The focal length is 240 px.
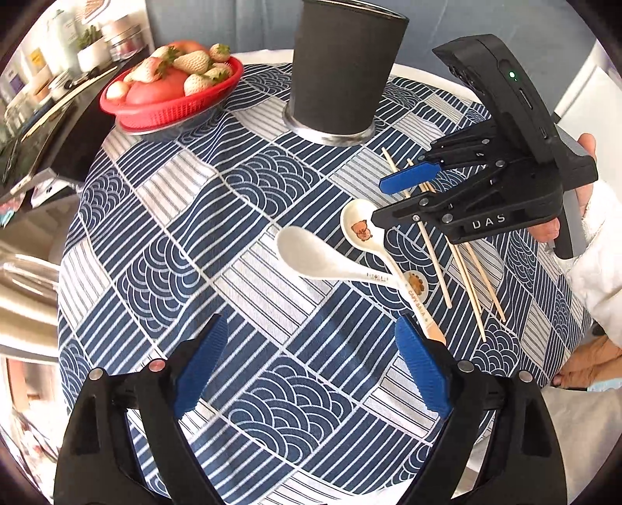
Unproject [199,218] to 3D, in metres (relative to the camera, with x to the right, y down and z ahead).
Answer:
(-0.097, -0.030, 0.194)

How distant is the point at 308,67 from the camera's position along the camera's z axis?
177 mm

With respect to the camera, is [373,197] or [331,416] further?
[373,197]

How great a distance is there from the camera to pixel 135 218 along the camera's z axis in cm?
18.7

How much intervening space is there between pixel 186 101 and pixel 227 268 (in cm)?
16.1

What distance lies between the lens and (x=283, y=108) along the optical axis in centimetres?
26.6

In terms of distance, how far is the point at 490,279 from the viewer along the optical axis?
210 mm

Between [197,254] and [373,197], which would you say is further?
[373,197]

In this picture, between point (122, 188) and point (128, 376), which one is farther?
point (122, 188)

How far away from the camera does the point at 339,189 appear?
225 millimetres

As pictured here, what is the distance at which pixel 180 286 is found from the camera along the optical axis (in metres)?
0.171

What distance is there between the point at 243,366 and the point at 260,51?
0.525 m

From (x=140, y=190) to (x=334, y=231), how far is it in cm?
20.5

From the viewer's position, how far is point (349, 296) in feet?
0.613

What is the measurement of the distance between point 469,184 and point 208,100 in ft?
0.792

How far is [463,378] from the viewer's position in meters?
0.062

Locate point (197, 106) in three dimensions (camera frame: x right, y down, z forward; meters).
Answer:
(-0.113, -0.148, 0.189)

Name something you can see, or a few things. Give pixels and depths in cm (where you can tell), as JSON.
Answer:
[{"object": "bear-print spoon", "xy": [362, 229], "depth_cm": 19.8}, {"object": "dark side counter", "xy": [46, 127]}, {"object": "black utensil holder", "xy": [346, 66], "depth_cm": 16.3}, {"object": "plain spoon", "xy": [311, 254], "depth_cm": 18.3}]
